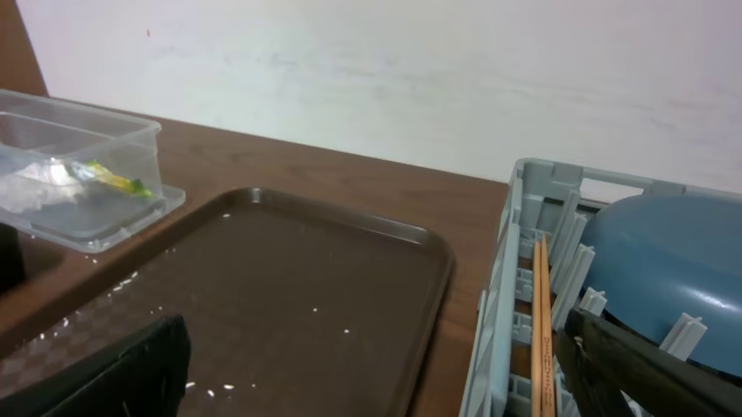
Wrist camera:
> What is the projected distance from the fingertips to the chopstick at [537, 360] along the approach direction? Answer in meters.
0.136m
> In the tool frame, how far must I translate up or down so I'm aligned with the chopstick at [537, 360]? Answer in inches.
down: 5.9in
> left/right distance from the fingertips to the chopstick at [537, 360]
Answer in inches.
right: 5.0in
